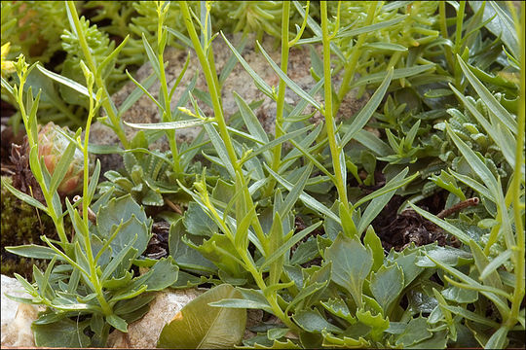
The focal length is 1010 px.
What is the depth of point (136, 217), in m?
0.536
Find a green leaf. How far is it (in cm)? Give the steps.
Position in the image: (394, 75)
Edges: (351, 84), (433, 66)
Apparent size = √((433 - 351)² + (84 - 66)²) = 84 px
Real size ≈ 4.7 cm
Distance from the camera = focal length · real size / apparent size = 1010 · 4.7 / 84 = 56.5 cm
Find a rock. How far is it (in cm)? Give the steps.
Position in the image: (228, 89)
Edges: (92, 126), (339, 78)
Apparent size = √((339 - 92)² + (126 - 78)²) = 252 px
Real size ≈ 16.4 cm
Distance from the camera = focal length · real size / apparent size = 1010 · 16.4 / 252 = 65.7 cm
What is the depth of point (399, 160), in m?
0.569
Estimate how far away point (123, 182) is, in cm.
57.1
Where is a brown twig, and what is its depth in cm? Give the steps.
Position in the image: (459, 207)
Edges: (436, 216), (479, 199)
Apparent size = √((479 - 436)² + (216 - 199)²) = 46 px
Real size ≈ 2.4 cm
Distance from the camera = focal length · real size / apparent size = 1010 · 2.4 / 46 = 52.7 cm
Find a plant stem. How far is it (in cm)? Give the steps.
Position in the image: (167, 95)
Edges: (159, 10), (176, 173)
Apparent size = √((176 - 159)² + (173 - 10)²) = 164 px
Real size ≈ 9.0 cm
Distance from the camera = focal length · real size / apparent size = 1010 · 9.0 / 164 = 55.4 cm
